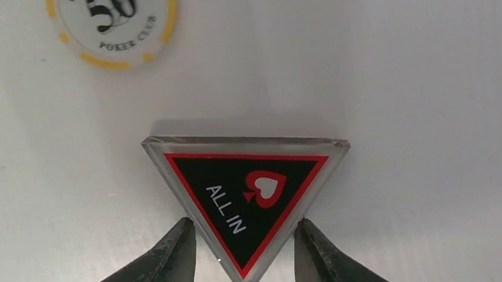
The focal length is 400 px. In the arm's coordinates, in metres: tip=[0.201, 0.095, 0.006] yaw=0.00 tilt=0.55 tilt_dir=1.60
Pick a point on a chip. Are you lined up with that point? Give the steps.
Chip: pixel (108, 11)
Going straight down, the gripper lands at: (246, 225)
Gap right in the picture ~ -0.045 m
Gap up in the picture ~ 0.075 m
Picture right, in the arm's axes = (cos(yaw), sin(yaw)) = (cos(0.00), sin(0.00)) = (1.000, 0.000)
Picture up, in the arm's axes = (-sin(yaw), cos(yaw)) = (0.000, 1.000)
Move = gap right * picture right + gap up * picture up = -0.045 * (1.000, 0.000) + 0.075 * (0.000, 1.000) = (-0.045, 0.075) m
Target = tip + move = (0.201, 0.095) + (-0.045, 0.075) = (0.156, 0.170) m
Length of the move = sqrt((-0.045)**2 + 0.075**2) = 0.087 m
Lined up (within 0.02 m)? 0.087 >= 0.02, so no
